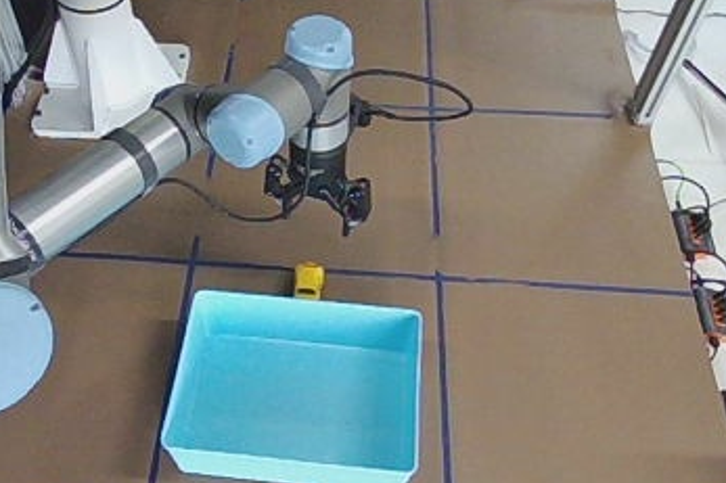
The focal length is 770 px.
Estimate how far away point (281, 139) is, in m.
0.841
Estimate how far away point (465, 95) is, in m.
1.494
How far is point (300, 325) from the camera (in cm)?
114.8
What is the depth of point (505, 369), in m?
1.146
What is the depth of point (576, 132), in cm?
143.0
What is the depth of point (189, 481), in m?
1.044
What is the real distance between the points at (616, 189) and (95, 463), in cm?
97.7
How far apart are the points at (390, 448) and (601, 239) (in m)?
0.533
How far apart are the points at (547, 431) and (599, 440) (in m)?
0.072
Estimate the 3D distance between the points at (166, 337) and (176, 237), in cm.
19.9
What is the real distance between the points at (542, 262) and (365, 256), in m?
0.289
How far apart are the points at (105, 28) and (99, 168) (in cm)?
56.9
